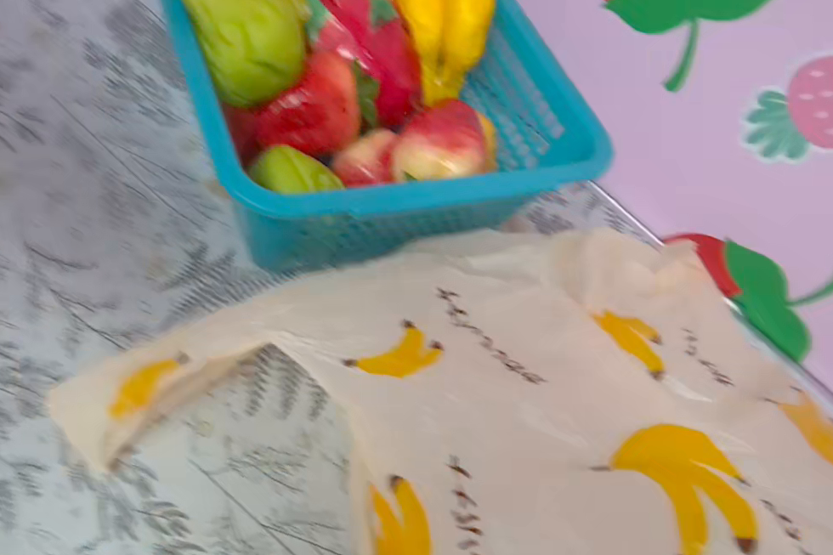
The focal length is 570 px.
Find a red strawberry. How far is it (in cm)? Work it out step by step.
Pixel: (312, 117)
Opposite edges: (288, 89), (347, 145)
Size in the image = √((347 - 288)² + (145 - 89)²) = 81 px
Actual size ≈ 5.0 cm
Depth = focal length × actual size / size in the image = 570 × 5.0 / 81 = 35.2 cm
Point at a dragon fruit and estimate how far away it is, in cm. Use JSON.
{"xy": [358, 25], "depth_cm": 38.9}
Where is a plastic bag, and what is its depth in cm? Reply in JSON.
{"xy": [601, 464], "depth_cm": 24.6}
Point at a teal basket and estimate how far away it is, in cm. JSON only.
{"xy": [409, 206], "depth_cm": 30.3}
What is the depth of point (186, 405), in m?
0.33
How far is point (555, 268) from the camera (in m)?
0.33
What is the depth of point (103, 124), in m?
0.41
